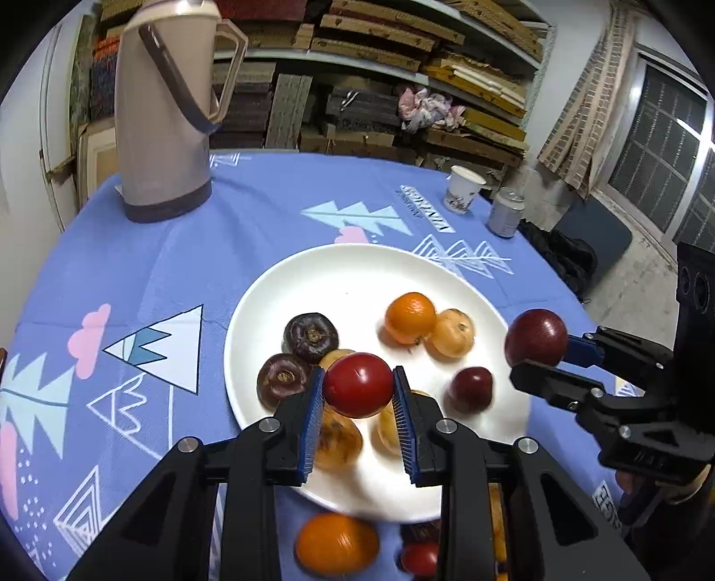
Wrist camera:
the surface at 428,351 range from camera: 25 centimeters
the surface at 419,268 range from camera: 30 centimeters
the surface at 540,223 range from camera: 137 centimeters
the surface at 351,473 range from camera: 16 centimeters
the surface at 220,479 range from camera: 6 centimeters
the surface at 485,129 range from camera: 117 centimeters
